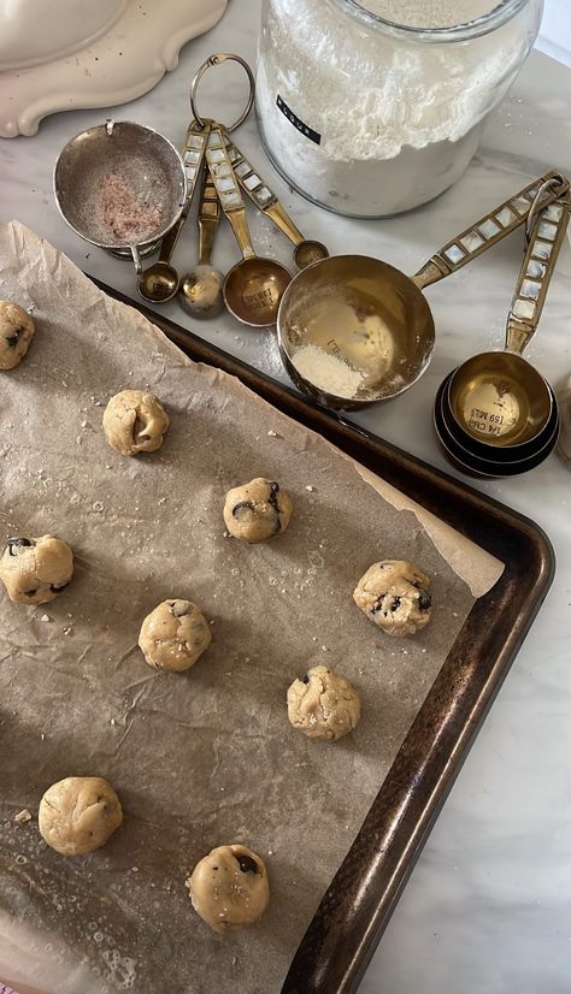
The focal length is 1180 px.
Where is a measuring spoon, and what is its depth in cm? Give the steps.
Pixel: (254, 270)
Opposite edges: (213, 125), (264, 325)
Apparent size = √((264 − 213)² + (325 − 125)²) = 206 px
Actual size ≈ 11.5 cm
Depth = focal length × actual size ÷ apparent size = 1180 × 11.5 ÷ 206 = 65.9 cm
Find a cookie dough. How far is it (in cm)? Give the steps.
Pixel: (229, 888)
Opposite edges: (219, 934), (239, 845)
Apparent size = √((239 − 219)² + (934 − 845)²) = 91 px
Actual size ≈ 4.4 cm
Depth = focal length × actual size ÷ apparent size = 1180 × 4.4 ÷ 91 = 57.1 cm
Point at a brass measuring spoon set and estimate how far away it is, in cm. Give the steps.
Pixel: (224, 197)
Opposite edges: (215, 55), (239, 320)
Apparent size = √((239 − 215)² + (320 − 55)²) = 266 px
Actual size ≈ 14.8 cm
Depth = focal length × actual size ÷ apparent size = 1180 × 14.8 ÷ 266 = 65.7 cm
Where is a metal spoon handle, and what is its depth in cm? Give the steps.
Pixel: (192, 176)
Opposite edges: (166, 261), (207, 122)
Apparent size = √((207 − 166)² + (261 − 122)²) = 145 px
Actual size ≈ 8.2 cm
Depth = focal length × actual size ÷ apparent size = 1180 × 8.2 ÷ 145 = 66.7 cm
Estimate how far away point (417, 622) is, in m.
0.595
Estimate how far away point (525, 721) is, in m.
0.640
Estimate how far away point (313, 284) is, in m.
0.640
